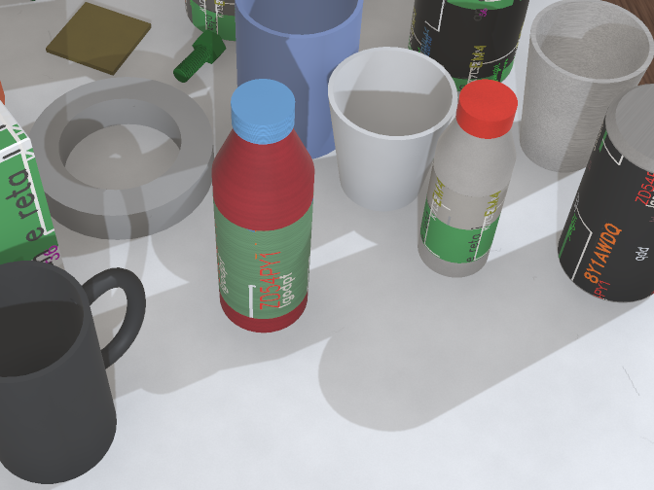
Question: Using depth, how far is the mug at (26,337) from the cup at (570,98)?
Answer: I'd say 33.7cm.

Question: Estimate the camera's range to the cup at (570,98).
Answer: Maybe 62.9cm.

Question: Of the bolt at (200,54) and the mug at (26,337), which one is farther from the camera?
Answer: Probably the bolt.

